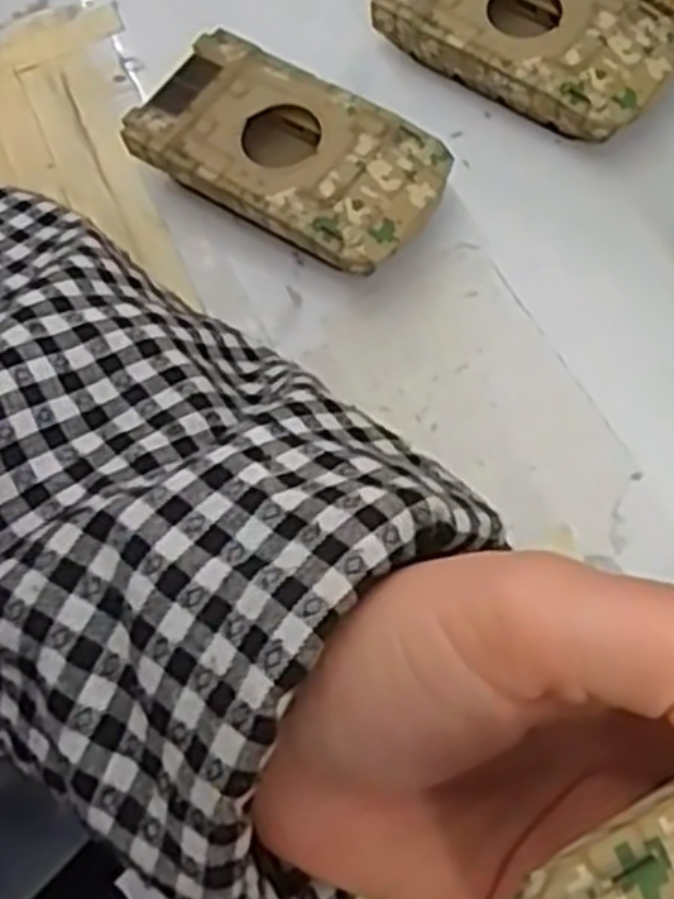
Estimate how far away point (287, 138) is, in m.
0.31
